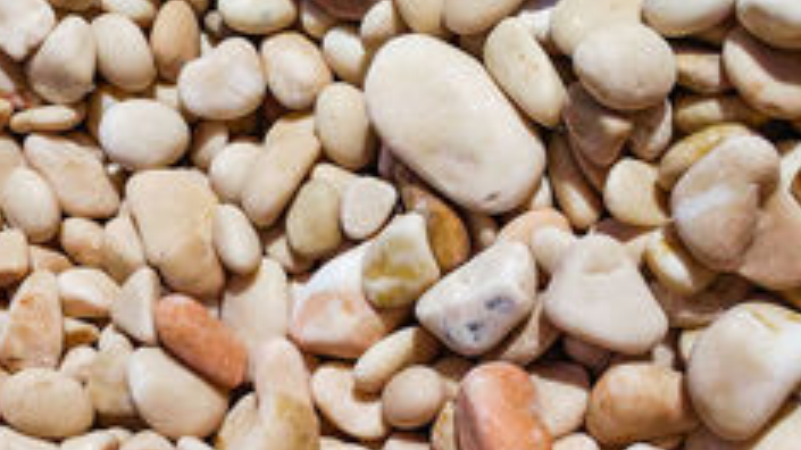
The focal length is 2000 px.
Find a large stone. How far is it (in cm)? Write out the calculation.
Position in the image: (451, 124)
Edge pixels: (380, 52), (523, 199)
Span in the image = √((523 - 380)² + (199 - 52)²) = 205 px
Physical span ≈ 4.4 cm
Depth = focal length · physical span / span in the image = 2000 · 4.4 / 205 = 42.9 cm
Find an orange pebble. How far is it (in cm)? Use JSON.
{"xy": [502, 431], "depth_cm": 41.1}
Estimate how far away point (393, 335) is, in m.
0.432
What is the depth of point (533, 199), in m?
0.434
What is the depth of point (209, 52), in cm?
46.1
